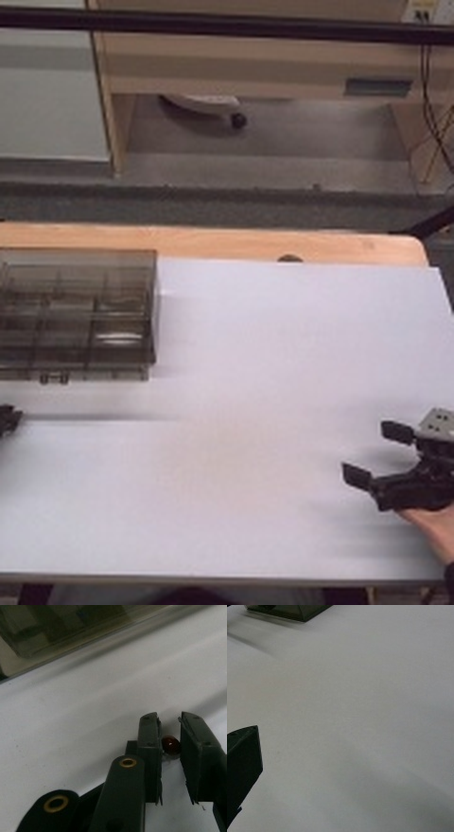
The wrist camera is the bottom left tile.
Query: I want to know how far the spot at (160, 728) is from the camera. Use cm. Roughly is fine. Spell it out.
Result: nine centimetres
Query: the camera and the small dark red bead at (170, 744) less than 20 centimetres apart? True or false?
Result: true
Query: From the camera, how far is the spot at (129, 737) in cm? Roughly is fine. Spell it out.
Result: twelve centimetres
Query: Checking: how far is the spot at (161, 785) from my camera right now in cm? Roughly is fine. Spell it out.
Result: ten centimetres
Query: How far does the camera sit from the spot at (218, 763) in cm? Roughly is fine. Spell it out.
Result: seven centimetres
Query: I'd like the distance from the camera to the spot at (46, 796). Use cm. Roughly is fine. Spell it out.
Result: six centimetres
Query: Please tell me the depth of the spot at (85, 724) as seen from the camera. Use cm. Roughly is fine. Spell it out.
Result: twelve centimetres
